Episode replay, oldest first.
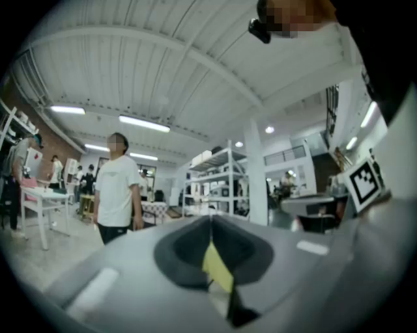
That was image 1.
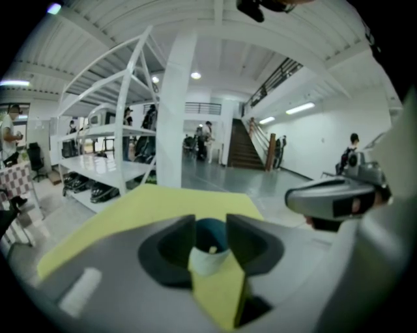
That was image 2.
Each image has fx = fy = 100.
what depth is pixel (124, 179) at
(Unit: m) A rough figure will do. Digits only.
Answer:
0.6
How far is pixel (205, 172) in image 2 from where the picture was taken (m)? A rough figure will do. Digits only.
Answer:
2.1
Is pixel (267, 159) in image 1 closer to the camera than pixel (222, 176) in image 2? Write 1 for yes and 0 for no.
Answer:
0
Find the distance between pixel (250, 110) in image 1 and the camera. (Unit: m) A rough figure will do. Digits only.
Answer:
1.8
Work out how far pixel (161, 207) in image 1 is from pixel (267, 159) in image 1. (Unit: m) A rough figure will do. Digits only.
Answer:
7.0
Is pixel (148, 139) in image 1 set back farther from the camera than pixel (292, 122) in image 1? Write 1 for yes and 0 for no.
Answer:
0
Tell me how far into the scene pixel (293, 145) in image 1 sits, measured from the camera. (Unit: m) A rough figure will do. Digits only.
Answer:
5.0
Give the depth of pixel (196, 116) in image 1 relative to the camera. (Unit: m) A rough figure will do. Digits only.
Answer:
2.2
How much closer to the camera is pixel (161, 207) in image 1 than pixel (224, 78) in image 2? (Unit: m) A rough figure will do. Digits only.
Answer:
2.6
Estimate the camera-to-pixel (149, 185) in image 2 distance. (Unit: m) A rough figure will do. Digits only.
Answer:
0.5
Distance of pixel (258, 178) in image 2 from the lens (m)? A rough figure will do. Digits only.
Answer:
2.0
